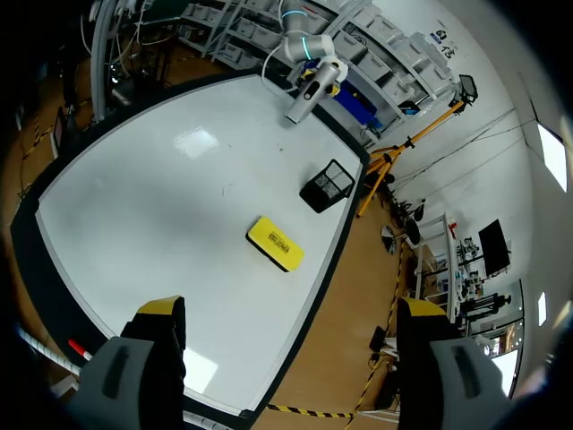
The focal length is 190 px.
The real width of the eraser at (x=275, y=243) is roughly 5 centimeters.
Seen from the camera, the eraser at (x=275, y=243) lies at a depth of 34 centimeters.
In the real world, the longest dimension of the eraser at (x=275, y=243) is about 11 centimeters.
